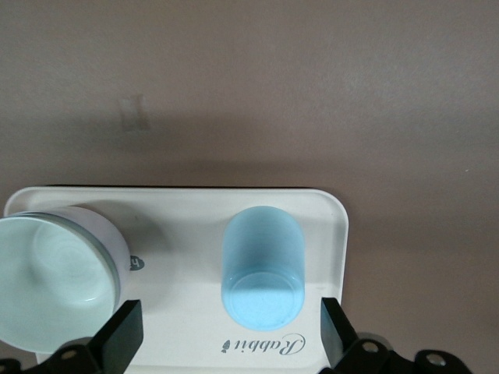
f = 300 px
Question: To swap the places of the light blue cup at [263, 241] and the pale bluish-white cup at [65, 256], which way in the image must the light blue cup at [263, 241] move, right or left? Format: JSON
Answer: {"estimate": "left"}

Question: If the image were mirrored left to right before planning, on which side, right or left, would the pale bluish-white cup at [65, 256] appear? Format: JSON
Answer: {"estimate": "right"}

